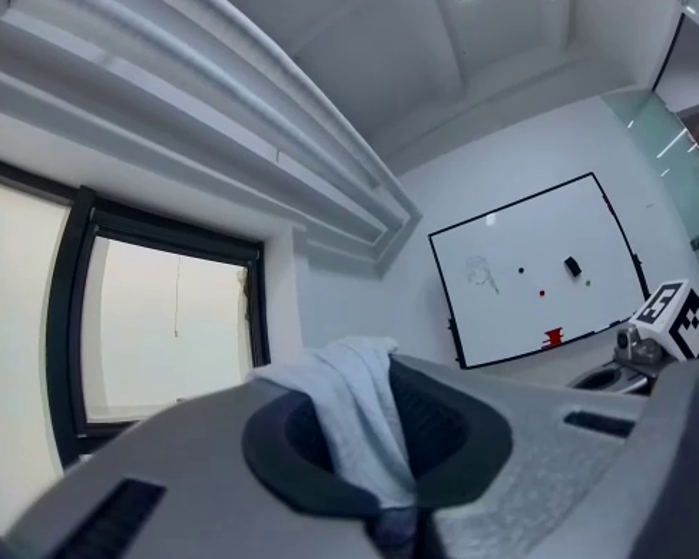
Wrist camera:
[request] From where this photo was taken, how far away is the wall whiteboard located at (543, 268)?
A) 18.6 inches
B) 38.8 inches
[reply] B
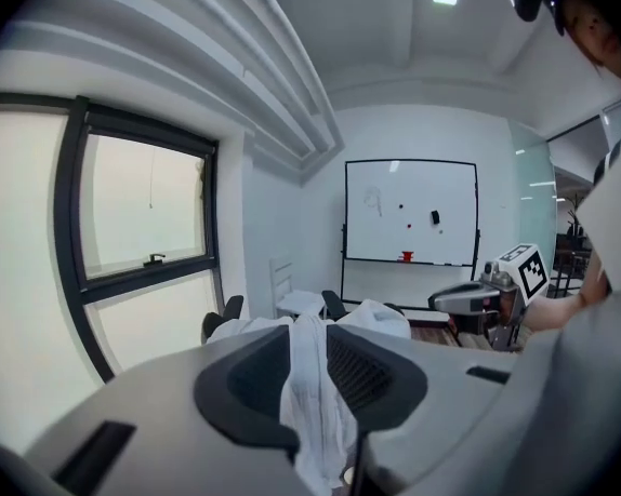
[request] From where this photo was taken, how far away is the whiteboard located at (411, 213)?
A) 22.8 inches
B) 109.5 inches
C) 50.0 inches
[reply] C
